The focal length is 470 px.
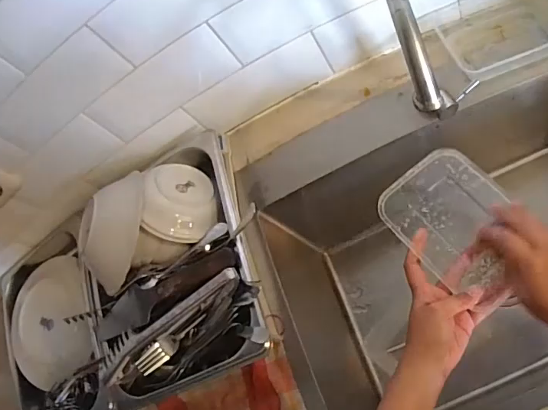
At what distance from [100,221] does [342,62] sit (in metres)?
0.382

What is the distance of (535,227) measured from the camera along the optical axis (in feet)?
1.300

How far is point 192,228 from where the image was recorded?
2.014ft

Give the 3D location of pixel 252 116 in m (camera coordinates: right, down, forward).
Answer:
(-0.036, -0.131, 0.691)

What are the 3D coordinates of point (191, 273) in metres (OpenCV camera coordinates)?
(-0.100, 0.079, 0.557)

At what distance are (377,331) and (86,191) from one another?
51.3 centimetres

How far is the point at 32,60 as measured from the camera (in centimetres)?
48.4

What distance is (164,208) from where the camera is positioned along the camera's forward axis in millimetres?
593

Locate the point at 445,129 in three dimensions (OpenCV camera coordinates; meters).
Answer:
(0.222, -0.104, 0.591)

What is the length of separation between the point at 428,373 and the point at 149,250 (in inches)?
15.30

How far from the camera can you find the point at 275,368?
1.813 feet

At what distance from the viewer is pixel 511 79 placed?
538mm

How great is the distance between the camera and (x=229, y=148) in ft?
2.295

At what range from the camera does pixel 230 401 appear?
22.24 inches

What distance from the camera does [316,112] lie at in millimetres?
658
